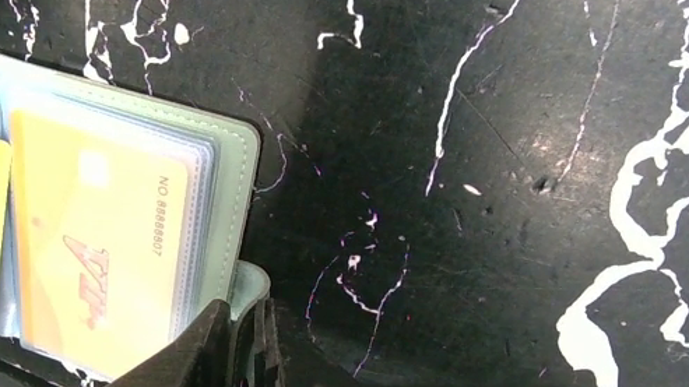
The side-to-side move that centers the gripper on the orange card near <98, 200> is 4.0 cm to the left.
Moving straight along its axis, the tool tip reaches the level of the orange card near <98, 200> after 2.6 cm.
